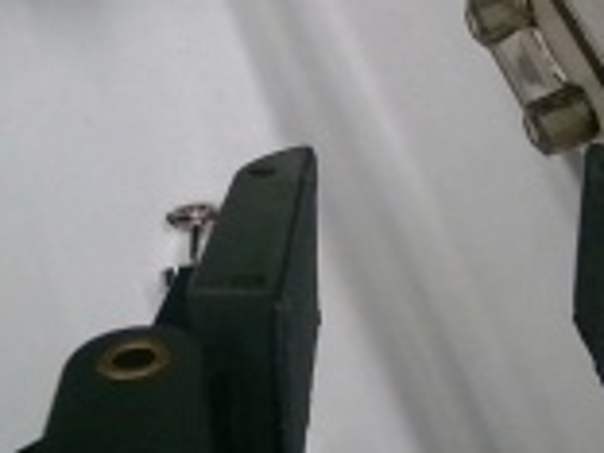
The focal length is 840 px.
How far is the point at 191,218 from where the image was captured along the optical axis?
231mm

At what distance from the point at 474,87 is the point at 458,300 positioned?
6.4cm

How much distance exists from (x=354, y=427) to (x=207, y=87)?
10.6 centimetres

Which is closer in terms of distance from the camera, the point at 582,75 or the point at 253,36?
the point at 582,75

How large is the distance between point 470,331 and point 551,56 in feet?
0.295

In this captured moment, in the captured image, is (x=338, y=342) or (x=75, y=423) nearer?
(x=75, y=423)

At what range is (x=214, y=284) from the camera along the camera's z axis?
7.4 cm

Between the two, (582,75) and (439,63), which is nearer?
(582,75)

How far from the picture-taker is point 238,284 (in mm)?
74

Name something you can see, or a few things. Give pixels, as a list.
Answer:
- small clear handle [528,67]

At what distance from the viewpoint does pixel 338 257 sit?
0.230 metres

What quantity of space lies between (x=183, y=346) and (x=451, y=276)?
0.532ft

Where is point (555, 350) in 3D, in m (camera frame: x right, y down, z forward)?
(0.066, 0.032, 0.217)

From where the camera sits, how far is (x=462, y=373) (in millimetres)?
217

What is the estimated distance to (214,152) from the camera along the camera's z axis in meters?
0.242

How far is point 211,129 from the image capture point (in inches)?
9.62

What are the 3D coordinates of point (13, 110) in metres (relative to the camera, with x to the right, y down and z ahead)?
(-0.083, -0.034, 0.250)

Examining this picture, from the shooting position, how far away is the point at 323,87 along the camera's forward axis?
24.7 cm
